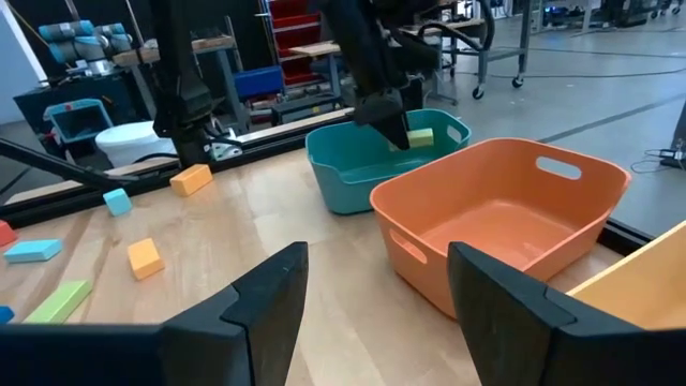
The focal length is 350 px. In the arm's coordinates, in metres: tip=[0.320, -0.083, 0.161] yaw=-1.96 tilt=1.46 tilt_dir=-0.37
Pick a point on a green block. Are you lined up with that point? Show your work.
Green block: at (58, 306)
Going straight down, the gripper lands: below the image
Offset right in the image: about -0.333 m
Offset up in the image: about 0.171 m
Image right, in the arm's axes = (cos(yaw), sin(yaw)) = (cos(-1.96), sin(-1.96)) = (-0.379, -0.925)
Image up, in the arm's axes = (-sin(yaw), cos(yaw)) = (0.925, -0.379)
Move = offset right * image right + offset up * image up = -0.333 * (-0.379, -0.925) + 0.171 * (0.925, -0.379) = (0.284, 0.243) m
New position = tip + move = (0.320, -0.083) + (0.284, 0.243) = (0.604, 0.160) m
Length of the move = sqrt(0.284^2 + 0.243^2) = 0.374 m
Lined up (within 0.02 m)? 0.374 >= 0.02, so no
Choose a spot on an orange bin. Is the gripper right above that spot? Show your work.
Orange bin: at (518, 196)
Going straight down, the gripper lands: below the image
Offset right in the image: about 0.163 m
Offset up in the image: about 0.269 m
Image right, in the arm's axes = (cos(yaw), sin(yaw)) = (cos(-1.96), sin(-1.96)) = (-0.379, -0.925)
Image up, in the arm's axes = (-sin(yaw), cos(yaw)) = (0.925, -0.379)
Move = offset right * image right + offset up * image up = 0.163 * (-0.379, -0.925) + 0.269 * (0.925, -0.379) = (0.187, -0.253) m
New position = tip + move = (0.320, -0.083) + (0.187, -0.253) = (0.507, -0.336) m
Length of the move = sqrt(0.187^2 + (-0.253)^2) = 0.315 m
Lined up (within 0.02 m)? 0.315 >= 0.02, so no
